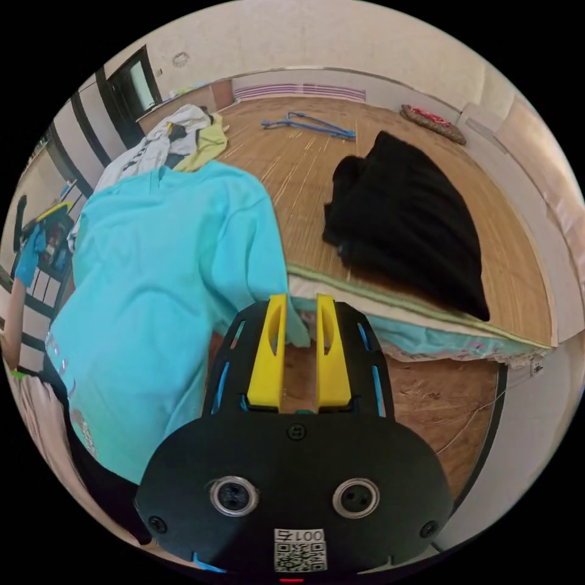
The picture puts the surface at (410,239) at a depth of 168 mm.
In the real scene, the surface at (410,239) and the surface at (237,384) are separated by 218 mm, point to point.
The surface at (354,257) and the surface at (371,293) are 58 mm apart.
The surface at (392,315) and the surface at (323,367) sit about 189 mm from each other.
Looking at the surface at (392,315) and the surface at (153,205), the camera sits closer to the surface at (392,315).
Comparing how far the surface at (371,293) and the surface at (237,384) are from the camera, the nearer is the surface at (237,384).
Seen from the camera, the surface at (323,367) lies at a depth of 70 mm.
